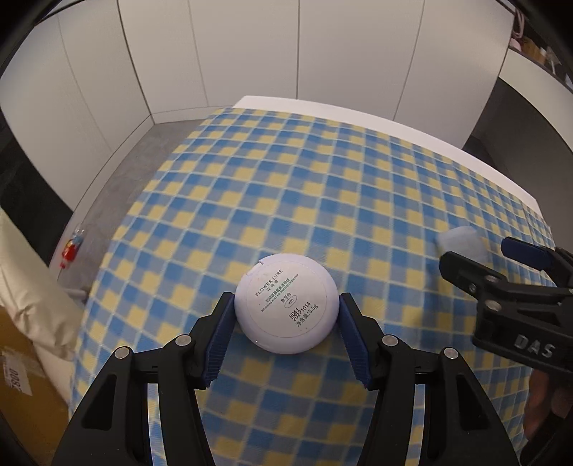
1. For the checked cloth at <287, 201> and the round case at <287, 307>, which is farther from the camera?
checked cloth
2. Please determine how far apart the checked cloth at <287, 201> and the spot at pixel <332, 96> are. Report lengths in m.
0.930
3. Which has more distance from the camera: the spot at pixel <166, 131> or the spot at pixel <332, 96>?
spot at pixel <166, 131>
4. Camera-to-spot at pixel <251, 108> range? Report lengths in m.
0.232
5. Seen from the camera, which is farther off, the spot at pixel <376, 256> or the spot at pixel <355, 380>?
spot at pixel <376, 256>
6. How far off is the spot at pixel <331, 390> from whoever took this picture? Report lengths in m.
0.100
